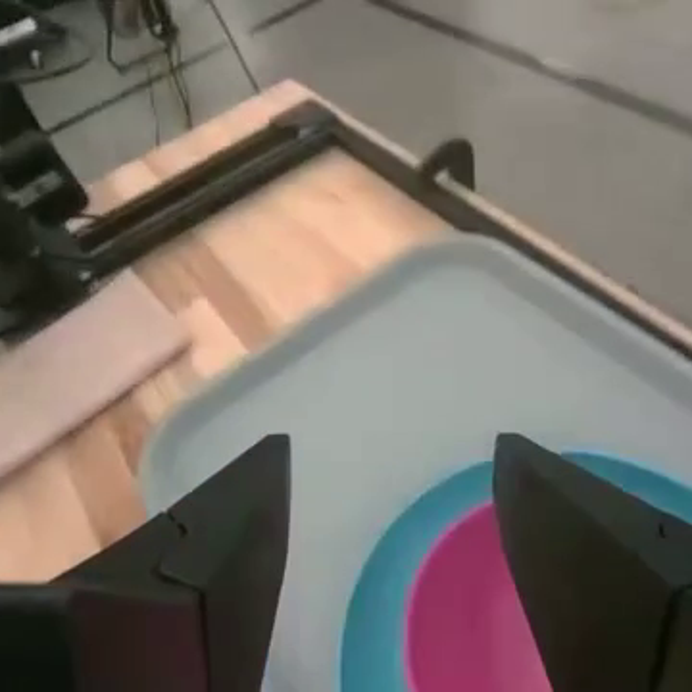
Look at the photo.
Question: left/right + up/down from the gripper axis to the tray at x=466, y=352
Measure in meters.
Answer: 0.094 meters to the right, 0.119 meters down.

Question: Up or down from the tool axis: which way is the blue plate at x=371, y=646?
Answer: Down.

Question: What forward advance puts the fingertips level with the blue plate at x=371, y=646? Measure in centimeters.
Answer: About 16.9 centimeters.

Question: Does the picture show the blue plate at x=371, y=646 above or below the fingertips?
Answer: Below.

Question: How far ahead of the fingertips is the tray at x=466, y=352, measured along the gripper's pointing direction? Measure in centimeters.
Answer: About 36.2 centimeters.

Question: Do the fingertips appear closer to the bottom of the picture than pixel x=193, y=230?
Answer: Yes.

